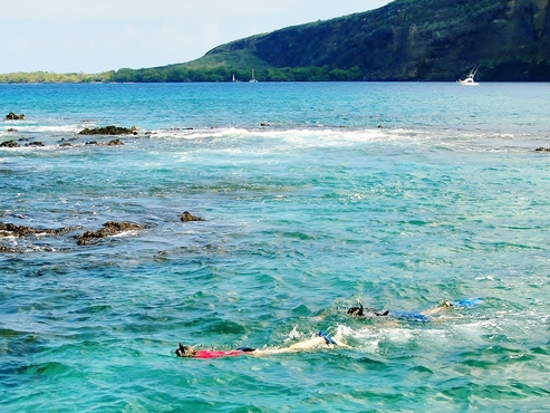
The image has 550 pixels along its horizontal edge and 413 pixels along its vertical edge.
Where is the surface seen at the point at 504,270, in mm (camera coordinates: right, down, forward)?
(5071, 1416, 17213)

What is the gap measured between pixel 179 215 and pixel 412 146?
22329 millimetres

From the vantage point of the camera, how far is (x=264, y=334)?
45.1 ft

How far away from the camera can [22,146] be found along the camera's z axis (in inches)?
1763

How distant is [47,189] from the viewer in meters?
29.4

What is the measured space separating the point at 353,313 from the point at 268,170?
20563 millimetres

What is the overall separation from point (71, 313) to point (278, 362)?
4508 millimetres

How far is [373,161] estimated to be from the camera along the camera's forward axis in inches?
1453

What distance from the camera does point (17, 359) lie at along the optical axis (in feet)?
41.2

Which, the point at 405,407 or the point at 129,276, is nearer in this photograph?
the point at 405,407

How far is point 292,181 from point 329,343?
1834cm

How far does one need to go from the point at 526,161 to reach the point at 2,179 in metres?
23.0

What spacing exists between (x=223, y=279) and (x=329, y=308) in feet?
9.67

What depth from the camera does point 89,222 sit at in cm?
2285

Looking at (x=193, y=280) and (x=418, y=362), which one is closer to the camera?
(x=418, y=362)

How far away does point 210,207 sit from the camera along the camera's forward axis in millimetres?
25421

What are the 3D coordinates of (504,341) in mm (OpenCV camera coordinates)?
(3850, 2252, 13072)

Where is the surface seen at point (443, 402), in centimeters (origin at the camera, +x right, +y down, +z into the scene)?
(236, 274, 1095)

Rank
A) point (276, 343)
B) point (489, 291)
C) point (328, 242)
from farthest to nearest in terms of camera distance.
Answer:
point (328, 242)
point (489, 291)
point (276, 343)

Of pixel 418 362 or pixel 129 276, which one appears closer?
pixel 418 362

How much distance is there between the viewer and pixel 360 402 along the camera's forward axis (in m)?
10.9

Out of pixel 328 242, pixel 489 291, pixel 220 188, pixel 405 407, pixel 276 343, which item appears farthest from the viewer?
pixel 220 188

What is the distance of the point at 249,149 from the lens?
43.8 meters
